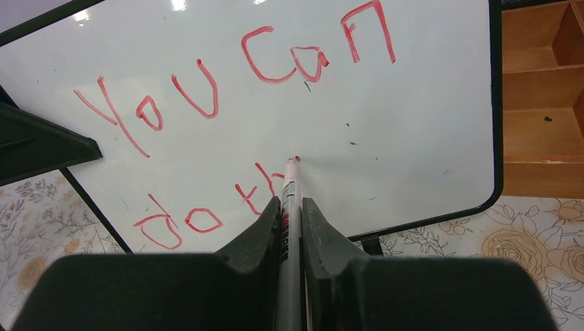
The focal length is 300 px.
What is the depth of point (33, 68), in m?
0.185
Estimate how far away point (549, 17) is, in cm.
27.5
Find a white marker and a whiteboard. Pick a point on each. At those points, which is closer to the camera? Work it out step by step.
White marker: pixel (288, 316), depth ≈ 8.4 cm
Whiteboard: pixel (343, 83), depth ≈ 18.6 cm
Comparison: 8.4 < 18.6
Closer to the camera: white marker
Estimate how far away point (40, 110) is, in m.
0.200
